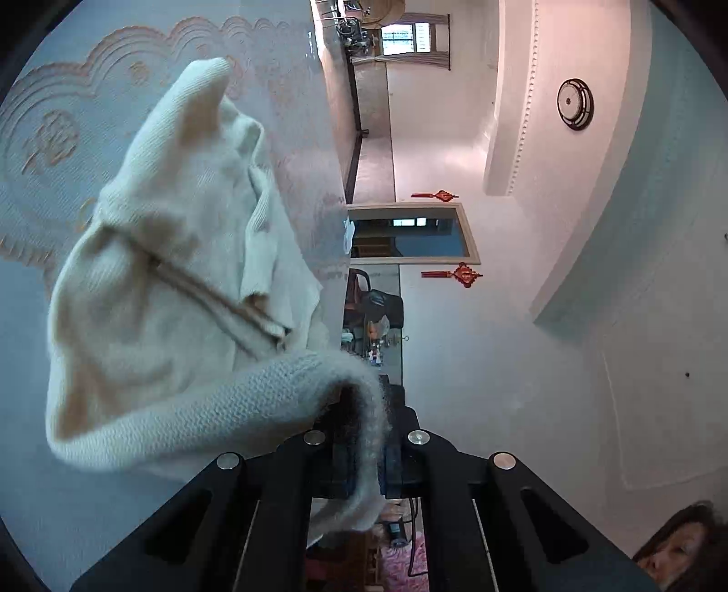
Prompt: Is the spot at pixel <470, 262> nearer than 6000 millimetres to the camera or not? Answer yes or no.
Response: Yes

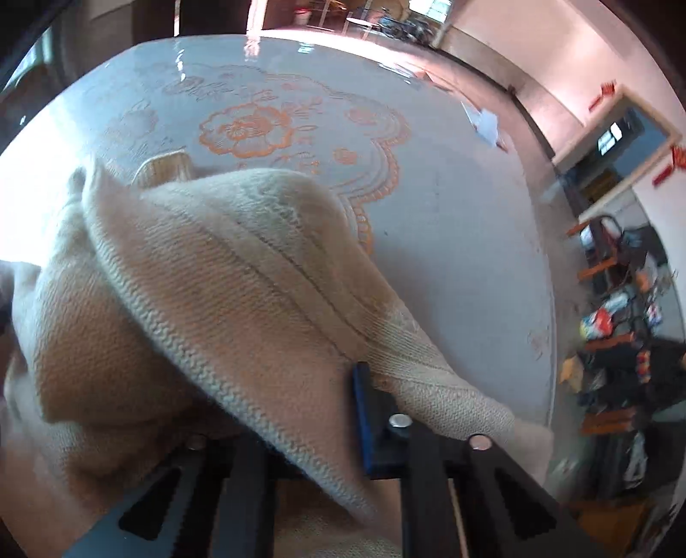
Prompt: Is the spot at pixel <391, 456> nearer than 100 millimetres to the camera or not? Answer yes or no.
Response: Yes

